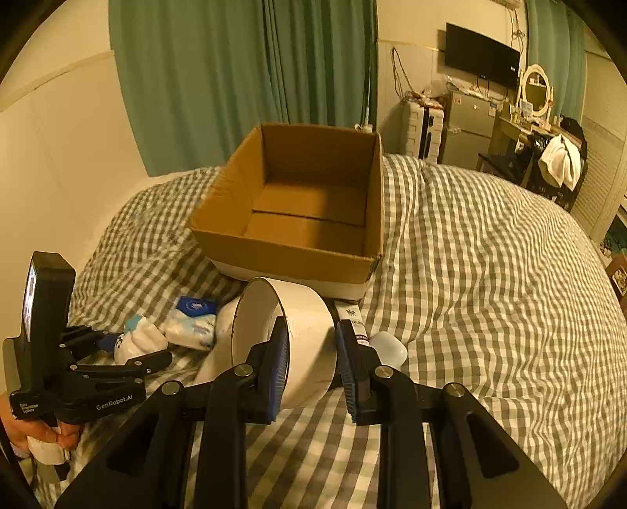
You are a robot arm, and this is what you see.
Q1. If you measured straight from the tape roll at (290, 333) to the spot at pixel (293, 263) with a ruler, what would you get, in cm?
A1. 11.9

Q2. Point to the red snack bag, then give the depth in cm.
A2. red snack bag not found

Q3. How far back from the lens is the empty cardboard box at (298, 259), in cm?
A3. 21.0

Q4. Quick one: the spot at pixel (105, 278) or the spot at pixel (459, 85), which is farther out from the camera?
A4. spot at pixel (459, 85)

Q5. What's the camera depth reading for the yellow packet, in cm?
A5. yellow packet not found

